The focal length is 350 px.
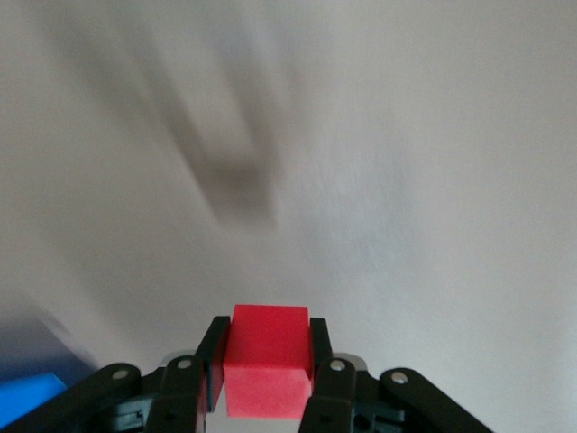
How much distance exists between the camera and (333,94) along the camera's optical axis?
0.602 ft

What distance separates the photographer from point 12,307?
0.263 m

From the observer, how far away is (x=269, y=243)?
0.231 m

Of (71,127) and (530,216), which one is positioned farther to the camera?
(530,216)

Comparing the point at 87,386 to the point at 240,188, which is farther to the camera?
the point at 240,188

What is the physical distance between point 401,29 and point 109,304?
0.262 m

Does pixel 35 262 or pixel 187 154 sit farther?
pixel 35 262

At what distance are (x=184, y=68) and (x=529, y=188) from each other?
0.687 ft

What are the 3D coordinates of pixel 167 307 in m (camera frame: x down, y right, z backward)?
(0.065, -0.093, -0.262)

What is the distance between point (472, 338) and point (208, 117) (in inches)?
10.11

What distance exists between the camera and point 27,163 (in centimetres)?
20.5

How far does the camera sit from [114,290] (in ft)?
0.831

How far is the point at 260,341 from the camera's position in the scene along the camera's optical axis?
5.53 inches

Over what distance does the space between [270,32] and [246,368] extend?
0.152 metres

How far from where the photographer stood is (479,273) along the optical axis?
242mm

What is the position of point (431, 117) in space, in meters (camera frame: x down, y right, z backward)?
(-0.056, 0.076, -0.189)

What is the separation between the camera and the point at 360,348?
28.3 centimetres

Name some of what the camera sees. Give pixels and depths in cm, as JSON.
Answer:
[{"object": "red cube", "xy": [267, 359], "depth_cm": 13.3}]
